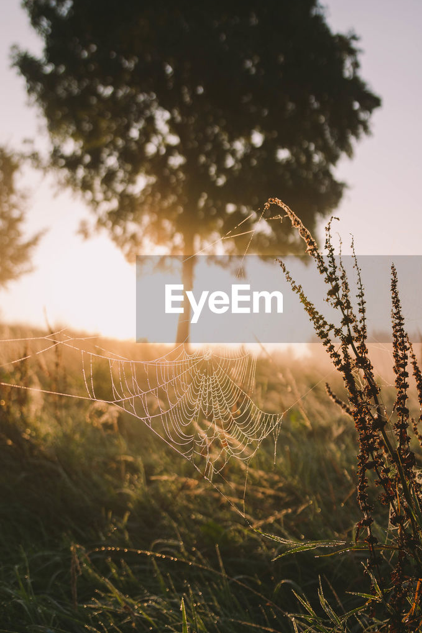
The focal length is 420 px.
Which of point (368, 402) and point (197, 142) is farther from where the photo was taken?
point (197, 142)

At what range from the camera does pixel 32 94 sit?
41.4 ft

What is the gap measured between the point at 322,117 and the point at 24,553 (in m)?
12.8

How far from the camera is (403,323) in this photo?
3.60 feet

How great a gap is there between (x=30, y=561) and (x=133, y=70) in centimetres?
1222

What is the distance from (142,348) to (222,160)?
6.25 meters

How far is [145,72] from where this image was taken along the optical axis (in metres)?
11.1

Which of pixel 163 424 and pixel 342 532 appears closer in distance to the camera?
pixel 342 532

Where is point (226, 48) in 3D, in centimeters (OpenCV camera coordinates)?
(40, -682, 1039)

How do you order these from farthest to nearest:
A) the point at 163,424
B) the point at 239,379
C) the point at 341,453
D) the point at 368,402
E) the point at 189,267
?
the point at 189,267
the point at 239,379
the point at 163,424
the point at 341,453
the point at 368,402

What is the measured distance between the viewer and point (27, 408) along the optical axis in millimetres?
3741

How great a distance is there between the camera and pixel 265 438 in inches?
157

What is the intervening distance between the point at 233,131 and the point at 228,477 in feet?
35.2

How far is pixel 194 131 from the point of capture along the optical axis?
12.0 meters

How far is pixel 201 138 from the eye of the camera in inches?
472

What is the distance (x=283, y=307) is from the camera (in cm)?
254

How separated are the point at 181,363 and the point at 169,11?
1066cm

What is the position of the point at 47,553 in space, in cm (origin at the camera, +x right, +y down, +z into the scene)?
(-87, 126, 230)

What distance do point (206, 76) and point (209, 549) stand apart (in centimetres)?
1137

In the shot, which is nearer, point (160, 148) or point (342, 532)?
point (342, 532)

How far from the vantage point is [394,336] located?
42.4 inches

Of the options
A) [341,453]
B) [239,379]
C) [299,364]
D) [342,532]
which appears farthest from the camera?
[299,364]

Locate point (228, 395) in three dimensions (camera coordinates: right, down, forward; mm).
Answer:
(180, 799, 4310)
